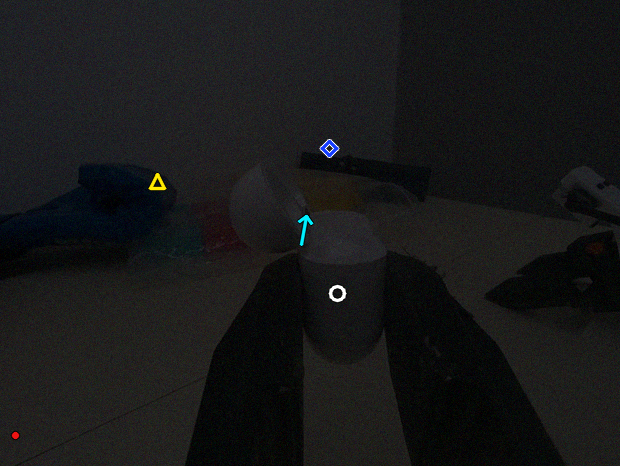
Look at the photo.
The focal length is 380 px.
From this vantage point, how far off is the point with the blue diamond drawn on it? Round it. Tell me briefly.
85 cm from the camera.
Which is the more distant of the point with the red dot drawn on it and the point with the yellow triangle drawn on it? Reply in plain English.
Looks like the point with the yellow triangle drawn on it.
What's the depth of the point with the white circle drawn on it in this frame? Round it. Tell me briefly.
Estimated at 8 cm.
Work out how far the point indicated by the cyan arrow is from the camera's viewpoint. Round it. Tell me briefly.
Depth: 9 cm.
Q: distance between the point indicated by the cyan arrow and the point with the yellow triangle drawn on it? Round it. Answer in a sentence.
It comes to 45 cm.
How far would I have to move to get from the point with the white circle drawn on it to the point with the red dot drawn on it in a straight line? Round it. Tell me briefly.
About 23 cm apart.
